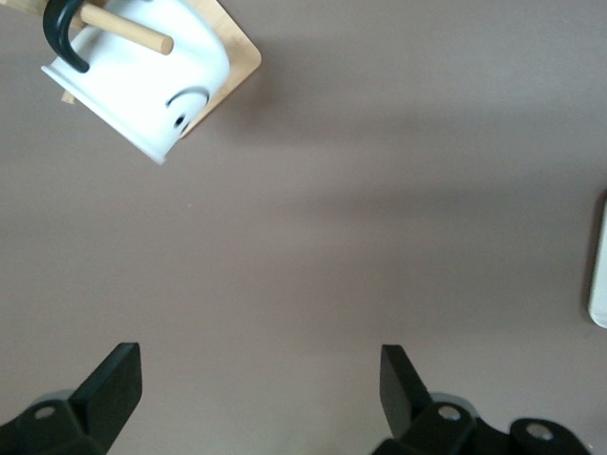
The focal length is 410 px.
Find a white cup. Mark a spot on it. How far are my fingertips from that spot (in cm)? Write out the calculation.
Where the fingertips would meet: at (261, 366), depth ≈ 16.4 cm
White cup: at (149, 92), depth ≈ 24.3 cm
Forward = object depth − fingertip depth = 24.3 − 16.4 = 7.9 cm
Right of the fingertips ≈ -7.2 cm
Down from the fingertips ≈ -13.4 cm
Distance = √(forward² + right² + down²) = √(7.9² + (-7.2)² + (-13.4)²) = 17.1 cm
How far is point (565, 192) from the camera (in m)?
0.557
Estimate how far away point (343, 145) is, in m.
0.543
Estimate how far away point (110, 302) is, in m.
0.604
